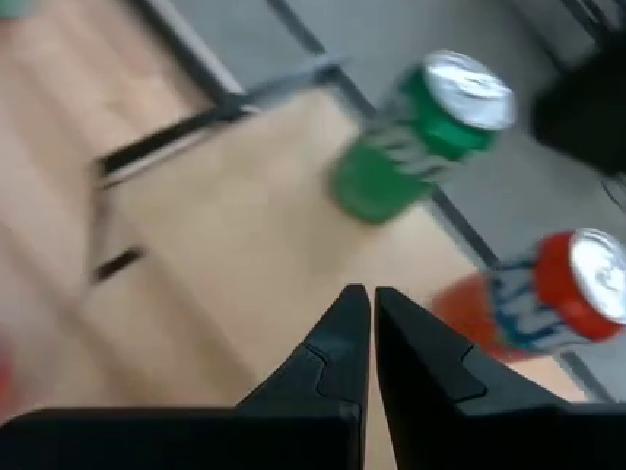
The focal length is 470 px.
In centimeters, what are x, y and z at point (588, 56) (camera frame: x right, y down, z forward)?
(121.0, -78.3, 199.6)

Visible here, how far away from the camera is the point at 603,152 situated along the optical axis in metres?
2.21

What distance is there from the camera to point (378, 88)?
6.296 ft

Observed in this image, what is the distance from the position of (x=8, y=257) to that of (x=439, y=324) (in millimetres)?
398

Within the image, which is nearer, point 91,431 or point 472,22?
point 91,431

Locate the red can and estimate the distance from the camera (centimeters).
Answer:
(558, 299), 24.4 centimeters

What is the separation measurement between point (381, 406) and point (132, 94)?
38.5 centimetres

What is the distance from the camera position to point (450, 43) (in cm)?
225.7

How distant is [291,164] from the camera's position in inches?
13.63

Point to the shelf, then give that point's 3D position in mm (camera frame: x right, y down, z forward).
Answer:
(237, 221), at (-49, -9, 310)

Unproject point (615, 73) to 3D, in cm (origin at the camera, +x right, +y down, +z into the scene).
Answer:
(122.7, -65.4, 184.3)

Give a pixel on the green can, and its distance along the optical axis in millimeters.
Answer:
[419,137], 263 millimeters

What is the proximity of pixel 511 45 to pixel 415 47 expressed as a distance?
71.0cm

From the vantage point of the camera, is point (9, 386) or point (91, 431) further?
point (9, 386)

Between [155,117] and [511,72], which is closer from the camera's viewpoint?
[155,117]

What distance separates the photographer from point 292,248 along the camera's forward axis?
31.8cm

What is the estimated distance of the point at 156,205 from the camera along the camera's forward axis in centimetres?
29.3

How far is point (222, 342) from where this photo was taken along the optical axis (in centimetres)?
27.7

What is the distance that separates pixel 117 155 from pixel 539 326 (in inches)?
9.75

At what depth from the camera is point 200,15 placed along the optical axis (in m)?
1.70
